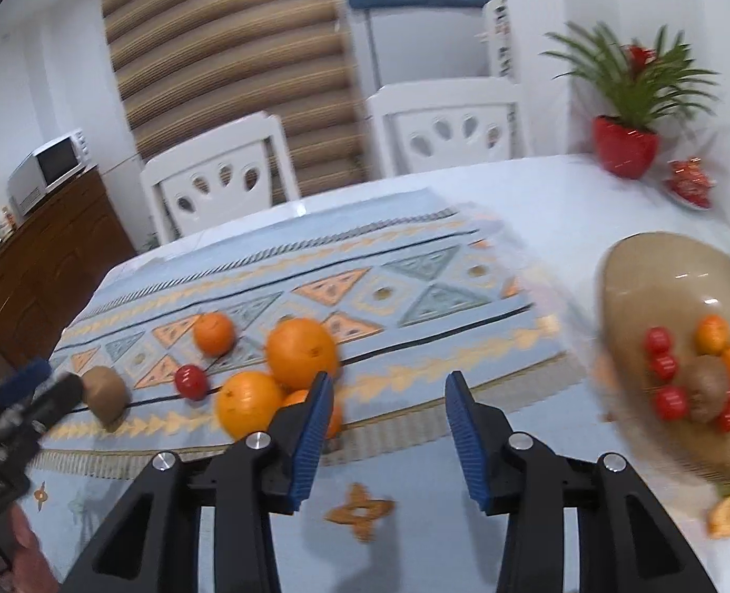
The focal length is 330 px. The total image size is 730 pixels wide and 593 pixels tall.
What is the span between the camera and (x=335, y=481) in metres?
0.196

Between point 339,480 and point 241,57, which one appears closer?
point 339,480

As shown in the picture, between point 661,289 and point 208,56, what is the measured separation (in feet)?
6.420

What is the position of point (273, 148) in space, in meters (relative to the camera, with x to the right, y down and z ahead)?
(-0.217, -0.343, 0.681)

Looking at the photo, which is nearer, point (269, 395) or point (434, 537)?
point (434, 537)

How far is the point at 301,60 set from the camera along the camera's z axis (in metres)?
1.337

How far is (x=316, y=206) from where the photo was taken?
1.768 ft

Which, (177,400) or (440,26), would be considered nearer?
(177,400)

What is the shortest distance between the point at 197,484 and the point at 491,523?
172 millimetres

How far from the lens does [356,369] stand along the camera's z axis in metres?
0.263

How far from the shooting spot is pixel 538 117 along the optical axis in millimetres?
641

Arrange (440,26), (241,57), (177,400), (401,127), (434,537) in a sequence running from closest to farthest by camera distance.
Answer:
1. (434,537)
2. (177,400)
3. (401,127)
4. (440,26)
5. (241,57)

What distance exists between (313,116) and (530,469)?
181.7 centimetres

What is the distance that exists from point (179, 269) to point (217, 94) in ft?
4.759

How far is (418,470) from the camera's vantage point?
19.0 centimetres

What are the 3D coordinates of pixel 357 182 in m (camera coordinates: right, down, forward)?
(-0.046, -0.655, 1.794)

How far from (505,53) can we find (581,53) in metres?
0.301

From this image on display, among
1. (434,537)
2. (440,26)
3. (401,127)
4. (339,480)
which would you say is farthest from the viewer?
(440,26)

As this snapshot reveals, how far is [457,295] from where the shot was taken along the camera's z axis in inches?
11.79

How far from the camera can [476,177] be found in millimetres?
528

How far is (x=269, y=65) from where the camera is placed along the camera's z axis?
132.4 cm

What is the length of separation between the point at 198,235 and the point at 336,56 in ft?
4.495

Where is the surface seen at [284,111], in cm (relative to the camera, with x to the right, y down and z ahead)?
(-44.3, -98.3, 150.6)
